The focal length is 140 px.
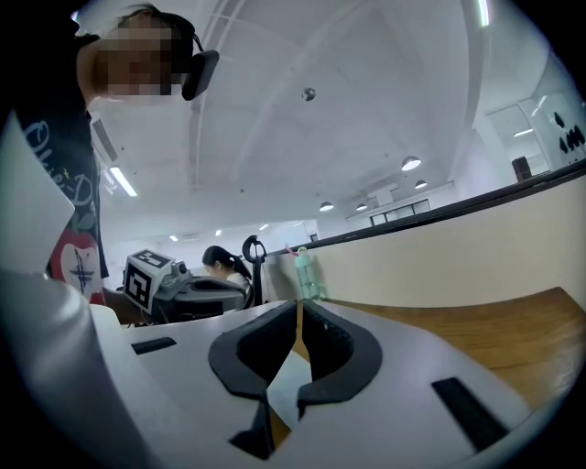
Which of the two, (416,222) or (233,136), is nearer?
(416,222)

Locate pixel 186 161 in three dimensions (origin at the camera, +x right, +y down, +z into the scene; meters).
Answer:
(-2.430, -1.529, 2.272)

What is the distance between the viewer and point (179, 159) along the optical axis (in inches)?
84.73

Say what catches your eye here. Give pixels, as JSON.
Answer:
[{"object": "low wall", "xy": [457, 246]}, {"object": "towel", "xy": [287, 380]}]

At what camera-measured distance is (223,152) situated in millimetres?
2637

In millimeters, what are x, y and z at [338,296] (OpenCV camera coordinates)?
(171, 280, 564)

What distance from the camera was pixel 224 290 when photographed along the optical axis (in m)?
0.177

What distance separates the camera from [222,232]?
3.950 metres

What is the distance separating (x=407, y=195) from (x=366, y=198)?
1.608m

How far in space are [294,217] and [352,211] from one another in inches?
109.17

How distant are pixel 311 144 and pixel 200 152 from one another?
2509 millimetres

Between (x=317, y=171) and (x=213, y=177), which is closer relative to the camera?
(x=213, y=177)

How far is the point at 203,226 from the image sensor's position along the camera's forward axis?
3469 mm

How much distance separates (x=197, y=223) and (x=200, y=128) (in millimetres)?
2529

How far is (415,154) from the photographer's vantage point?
3.045 m

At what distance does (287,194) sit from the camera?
4568 millimetres

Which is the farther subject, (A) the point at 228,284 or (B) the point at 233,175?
(B) the point at 233,175

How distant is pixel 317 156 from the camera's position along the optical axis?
334.0 cm
